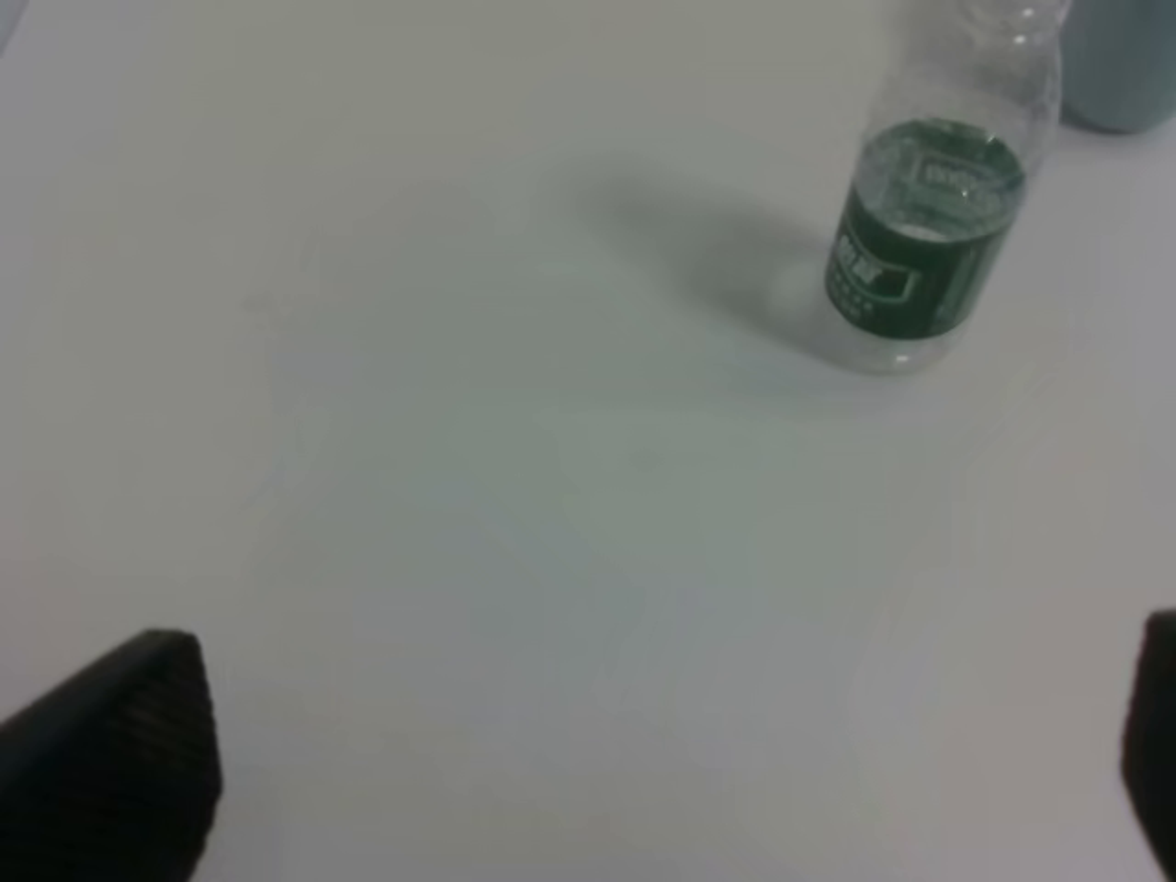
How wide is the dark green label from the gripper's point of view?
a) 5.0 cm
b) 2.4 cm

a

